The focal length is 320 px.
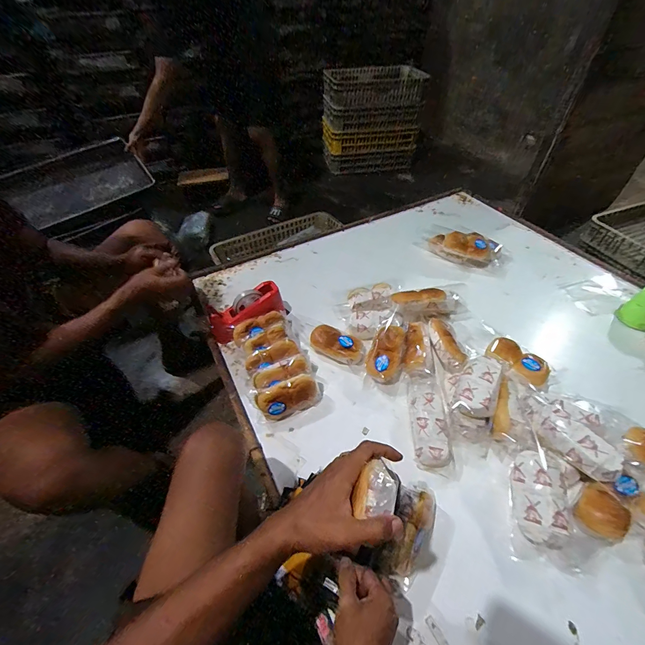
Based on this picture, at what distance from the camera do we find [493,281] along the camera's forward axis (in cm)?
96.9

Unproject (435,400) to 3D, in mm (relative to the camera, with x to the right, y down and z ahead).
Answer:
(238, 166, 673)

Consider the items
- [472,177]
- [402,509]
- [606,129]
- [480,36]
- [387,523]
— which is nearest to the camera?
[387,523]

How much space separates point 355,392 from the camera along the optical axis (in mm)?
731

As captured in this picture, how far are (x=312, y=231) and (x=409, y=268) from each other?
682 mm

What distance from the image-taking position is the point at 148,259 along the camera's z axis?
0.781 meters

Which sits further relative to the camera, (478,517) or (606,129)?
(606,129)

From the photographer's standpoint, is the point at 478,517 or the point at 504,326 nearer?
the point at 478,517

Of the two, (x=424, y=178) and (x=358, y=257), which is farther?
(x=424, y=178)

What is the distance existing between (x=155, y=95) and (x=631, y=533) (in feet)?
6.201

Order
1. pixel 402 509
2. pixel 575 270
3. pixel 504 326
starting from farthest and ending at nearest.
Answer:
pixel 575 270 → pixel 504 326 → pixel 402 509

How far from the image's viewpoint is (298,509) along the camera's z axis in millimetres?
334

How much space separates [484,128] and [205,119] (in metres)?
1.748

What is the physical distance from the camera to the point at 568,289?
0.960 metres

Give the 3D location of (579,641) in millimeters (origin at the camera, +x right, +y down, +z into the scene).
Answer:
(371, 461, 460)

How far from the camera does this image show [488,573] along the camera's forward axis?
51.4cm

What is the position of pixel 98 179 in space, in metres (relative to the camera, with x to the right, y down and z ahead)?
(-0.775, -0.495, 1.099)

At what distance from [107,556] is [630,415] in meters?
1.178

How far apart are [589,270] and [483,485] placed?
84.0 centimetres

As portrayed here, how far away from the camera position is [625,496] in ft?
1.718

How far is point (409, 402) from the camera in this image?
71.9cm

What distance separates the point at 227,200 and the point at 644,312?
1.841 metres

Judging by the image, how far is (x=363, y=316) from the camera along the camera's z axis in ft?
2.733
